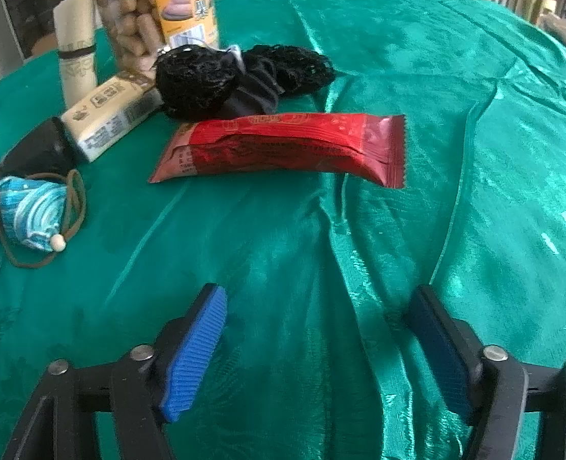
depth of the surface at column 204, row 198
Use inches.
around 6.0 in

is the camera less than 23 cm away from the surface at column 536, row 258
yes

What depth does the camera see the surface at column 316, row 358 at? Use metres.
around 0.105 m

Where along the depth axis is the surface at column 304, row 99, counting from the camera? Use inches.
around 7.6 in

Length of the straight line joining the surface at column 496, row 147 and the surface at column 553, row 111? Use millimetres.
around 103 mm

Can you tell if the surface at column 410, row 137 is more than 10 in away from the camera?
no

